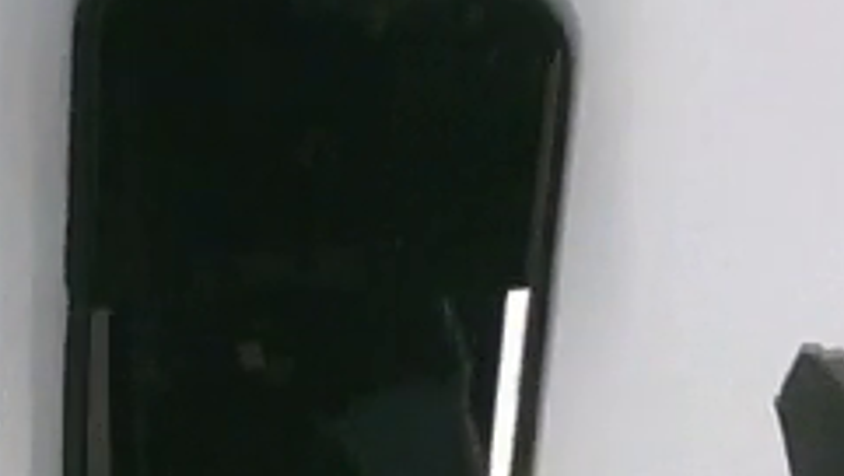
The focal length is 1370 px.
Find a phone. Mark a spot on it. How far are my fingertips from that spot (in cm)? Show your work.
Where the fingertips would meet: pixel (390, 391), depth ≈ 14.9 cm
Phone: pixel (313, 131), depth ≈ 20.2 cm
Ahead = object depth − fingertip depth = 20.2 − 14.9 = 5.3 cm
Right of the fingertips ≈ -1.2 cm
Down from the fingertips ≈ -3.2 cm
Distance = √(ahead² + right² + down²) = √(5.3² + (-1.2)² + (-3.2)²) = 6.3 cm
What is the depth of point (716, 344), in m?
0.227
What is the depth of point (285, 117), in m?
0.201
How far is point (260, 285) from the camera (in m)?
0.207
